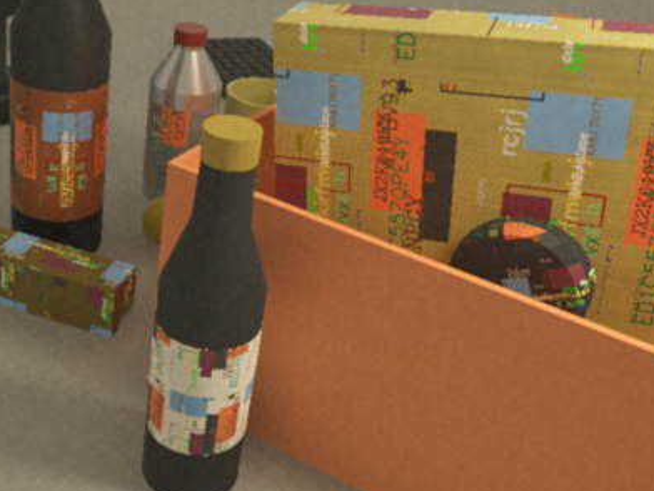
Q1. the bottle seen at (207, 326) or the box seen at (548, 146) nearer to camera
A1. bottle

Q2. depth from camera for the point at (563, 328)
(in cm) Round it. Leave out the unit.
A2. 46

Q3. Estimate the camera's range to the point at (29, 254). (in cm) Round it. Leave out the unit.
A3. 65

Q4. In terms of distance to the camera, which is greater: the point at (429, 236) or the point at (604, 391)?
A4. point at (429, 236)

